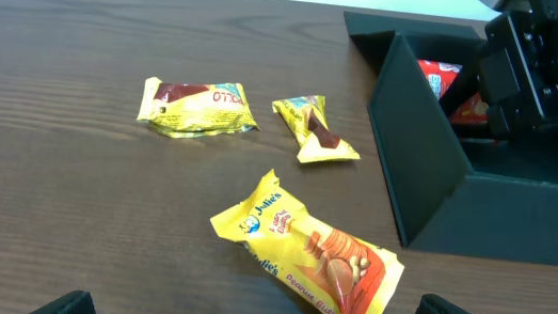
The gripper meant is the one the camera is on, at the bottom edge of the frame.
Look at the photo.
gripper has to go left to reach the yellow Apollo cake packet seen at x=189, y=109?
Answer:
Yes.
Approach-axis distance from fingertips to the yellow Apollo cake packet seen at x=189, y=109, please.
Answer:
Around 22.7 cm forward.
